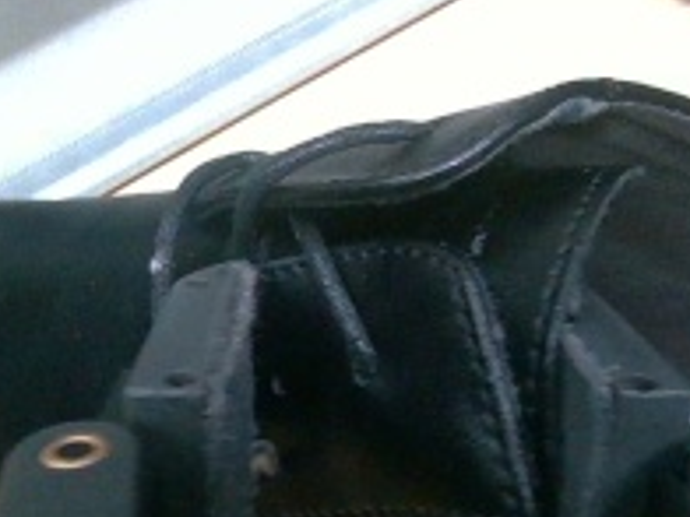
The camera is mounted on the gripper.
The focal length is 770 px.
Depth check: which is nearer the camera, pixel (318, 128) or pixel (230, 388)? Pixel (230, 388) is closer.
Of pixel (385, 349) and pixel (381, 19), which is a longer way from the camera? Pixel (381, 19) is deeper.
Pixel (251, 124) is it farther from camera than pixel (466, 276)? yes
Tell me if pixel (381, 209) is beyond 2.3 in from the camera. yes
